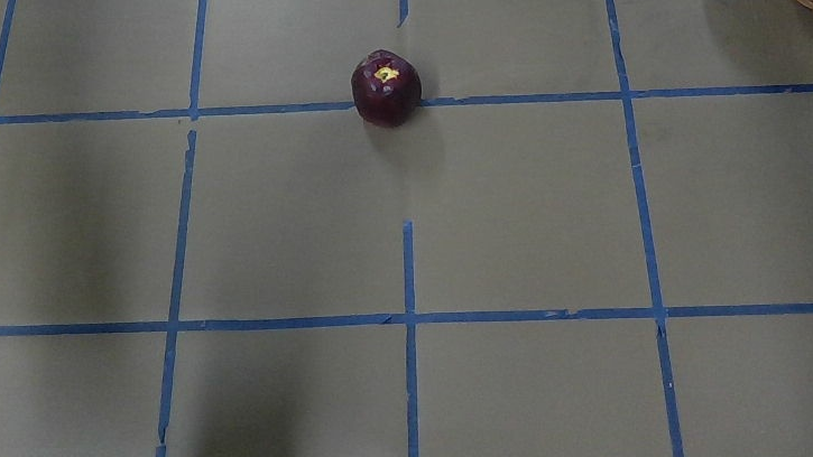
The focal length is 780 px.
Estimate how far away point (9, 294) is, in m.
0.820
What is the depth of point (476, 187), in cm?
83.8
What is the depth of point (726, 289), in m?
0.777
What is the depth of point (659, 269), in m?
0.795
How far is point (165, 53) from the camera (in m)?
0.933
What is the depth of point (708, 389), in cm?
74.4
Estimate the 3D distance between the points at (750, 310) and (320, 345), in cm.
42.6
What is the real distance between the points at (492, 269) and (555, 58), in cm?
25.7
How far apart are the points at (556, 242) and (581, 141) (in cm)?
12.0
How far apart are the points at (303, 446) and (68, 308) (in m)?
0.280
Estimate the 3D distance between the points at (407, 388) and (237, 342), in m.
0.176
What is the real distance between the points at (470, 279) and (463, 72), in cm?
23.9
